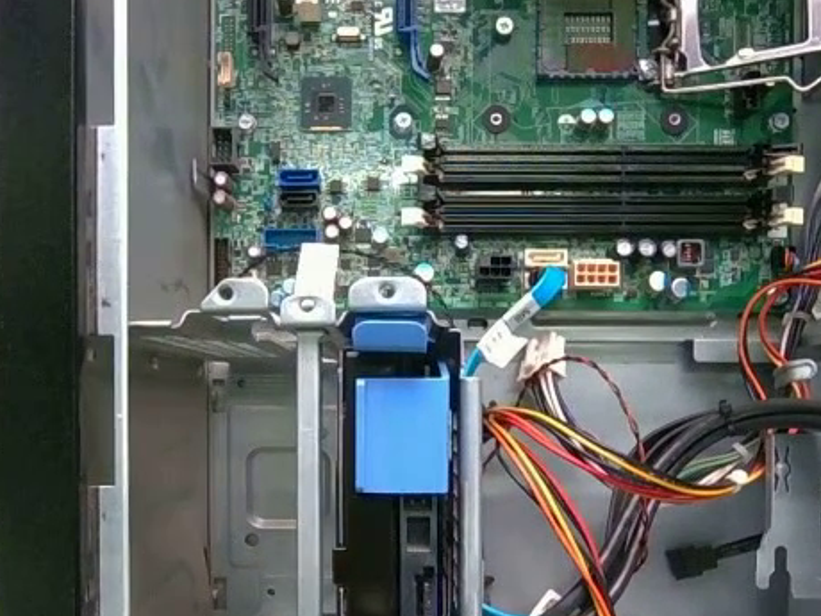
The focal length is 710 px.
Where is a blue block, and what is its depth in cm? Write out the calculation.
Location: (402, 436)
Opposite edges: (403, 379), (403, 493)
Apparent size = 493 − 379 = 114 px
Physical size ≈ 2.6 cm
Distance = focal length × physical size ÷ apparent size = 710 × 2.6 ÷ 114 = 16.2 cm
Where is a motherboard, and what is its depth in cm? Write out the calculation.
Location: (473, 131)
Opposite edges: (211, 142), (789, 142)
Apparent size = 789 − 211 = 578 px
Physical size ≈ 24.4 cm
Distance = focal length × physical size ÷ apparent size = 710 × 24.4 ÷ 578 = 30.0 cm
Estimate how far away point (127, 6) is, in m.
0.151
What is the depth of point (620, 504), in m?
0.261
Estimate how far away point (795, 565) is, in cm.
25.8
